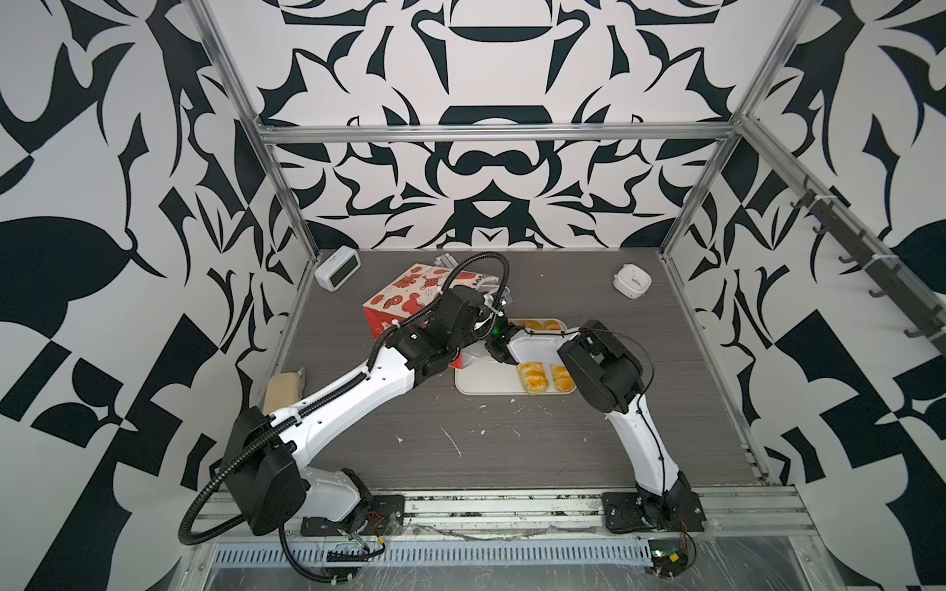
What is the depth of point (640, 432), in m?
0.61
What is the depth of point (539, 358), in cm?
71.6
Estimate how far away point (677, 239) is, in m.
1.21
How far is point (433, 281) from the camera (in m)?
0.91
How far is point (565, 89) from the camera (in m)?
0.89
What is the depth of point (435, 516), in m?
0.76
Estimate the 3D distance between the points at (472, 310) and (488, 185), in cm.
61.3
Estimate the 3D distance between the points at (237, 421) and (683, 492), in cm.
71.3
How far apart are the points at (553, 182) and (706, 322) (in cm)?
60.4
